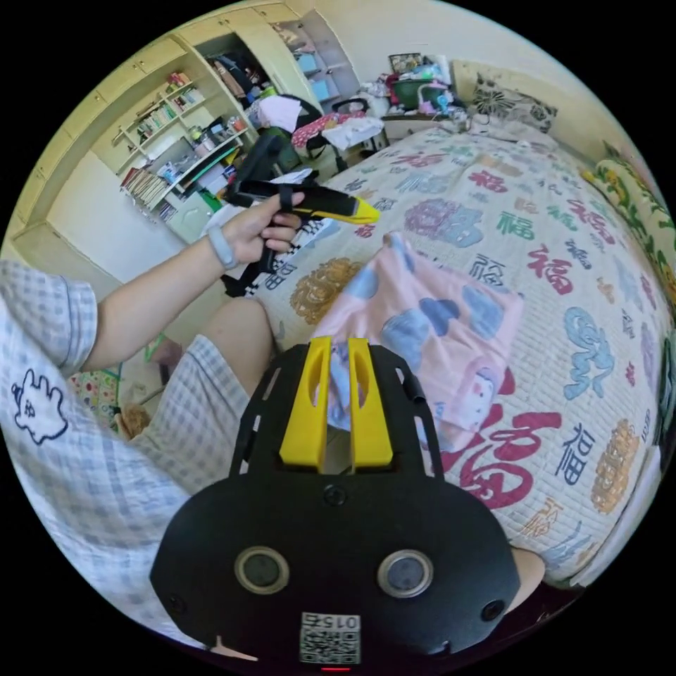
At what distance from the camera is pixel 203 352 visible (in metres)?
0.328

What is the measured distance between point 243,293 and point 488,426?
61.9 centimetres

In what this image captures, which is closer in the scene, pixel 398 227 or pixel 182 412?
pixel 182 412

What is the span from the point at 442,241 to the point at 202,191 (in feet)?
7.833

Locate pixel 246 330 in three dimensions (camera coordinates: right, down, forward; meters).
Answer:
(-0.197, -0.025, 0.416)

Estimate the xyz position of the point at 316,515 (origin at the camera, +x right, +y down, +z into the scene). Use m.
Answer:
(-0.005, 0.044, 0.039)

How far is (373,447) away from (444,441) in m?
0.237

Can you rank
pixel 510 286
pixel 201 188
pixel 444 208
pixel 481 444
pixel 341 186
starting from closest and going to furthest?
1. pixel 481 444
2. pixel 510 286
3. pixel 444 208
4. pixel 341 186
5. pixel 201 188

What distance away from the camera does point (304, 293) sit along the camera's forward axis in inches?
17.66

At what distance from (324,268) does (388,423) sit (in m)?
0.450

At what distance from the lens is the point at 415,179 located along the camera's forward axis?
50.5cm

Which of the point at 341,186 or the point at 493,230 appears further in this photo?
the point at 341,186

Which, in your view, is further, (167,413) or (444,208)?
(444,208)

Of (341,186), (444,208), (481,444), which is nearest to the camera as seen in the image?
(481,444)

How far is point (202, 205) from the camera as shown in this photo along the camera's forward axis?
4.666 ft

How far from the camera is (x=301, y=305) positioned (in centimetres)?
43.8

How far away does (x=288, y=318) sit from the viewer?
44.4cm

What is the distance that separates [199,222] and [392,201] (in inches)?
78.44

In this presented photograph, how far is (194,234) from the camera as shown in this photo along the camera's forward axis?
1531 mm

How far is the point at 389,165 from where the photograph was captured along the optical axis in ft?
1.975

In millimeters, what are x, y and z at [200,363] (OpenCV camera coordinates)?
(-247, 39, 314)

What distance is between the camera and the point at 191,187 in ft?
4.387

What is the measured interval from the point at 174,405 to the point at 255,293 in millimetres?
357
